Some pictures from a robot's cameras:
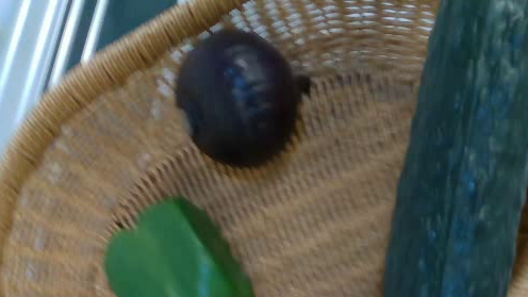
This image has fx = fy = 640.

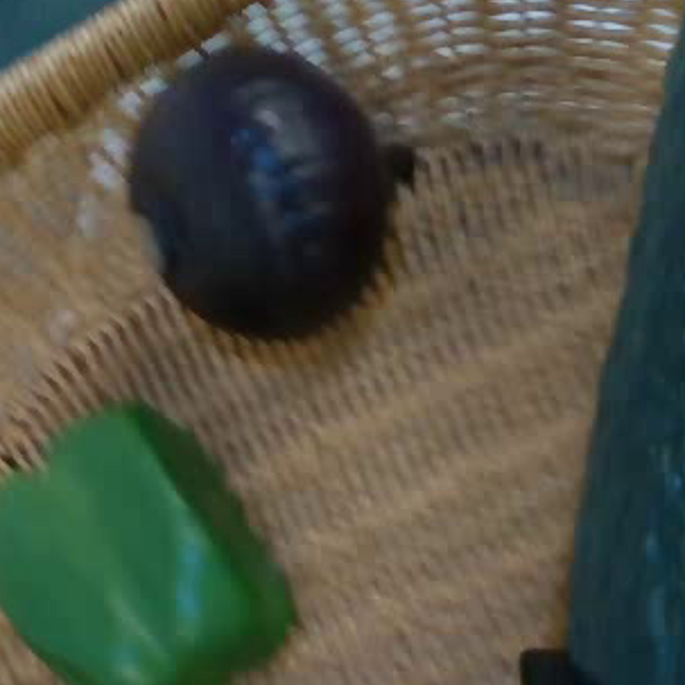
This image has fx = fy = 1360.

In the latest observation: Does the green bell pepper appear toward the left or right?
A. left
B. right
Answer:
A.
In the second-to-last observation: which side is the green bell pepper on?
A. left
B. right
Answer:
A.
